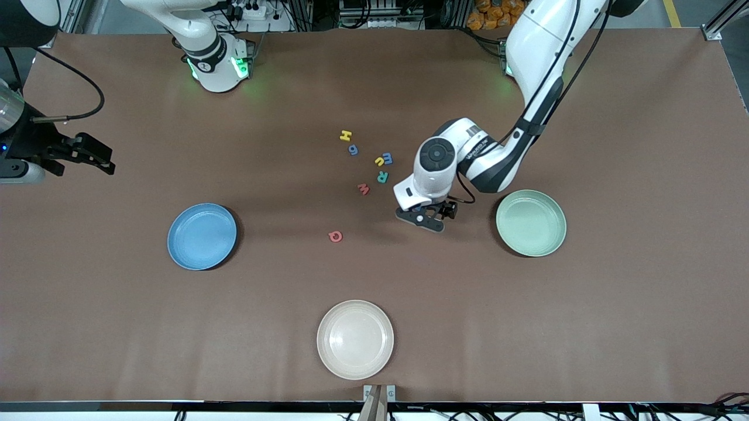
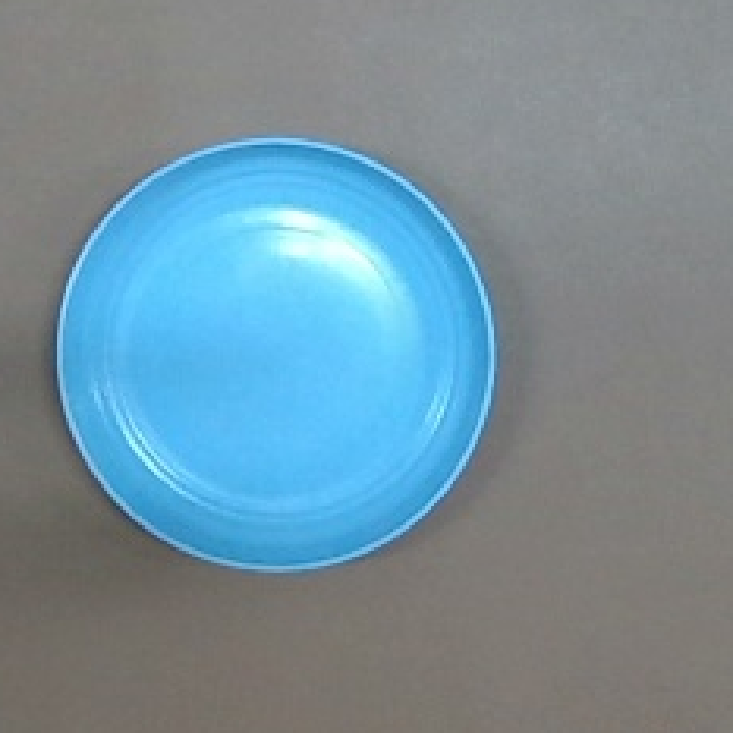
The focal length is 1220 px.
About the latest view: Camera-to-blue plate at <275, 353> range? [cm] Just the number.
56.5

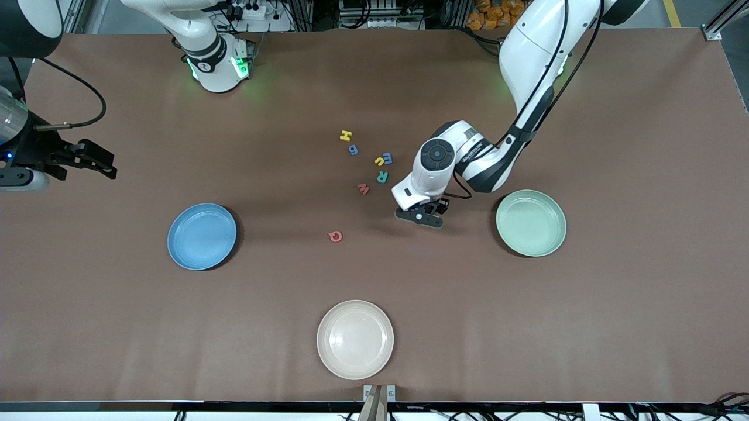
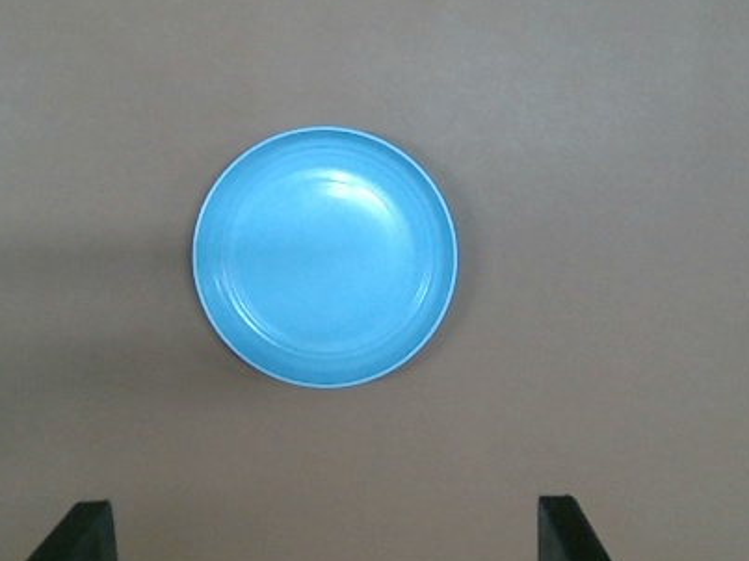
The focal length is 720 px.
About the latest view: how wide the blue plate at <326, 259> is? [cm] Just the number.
19.9

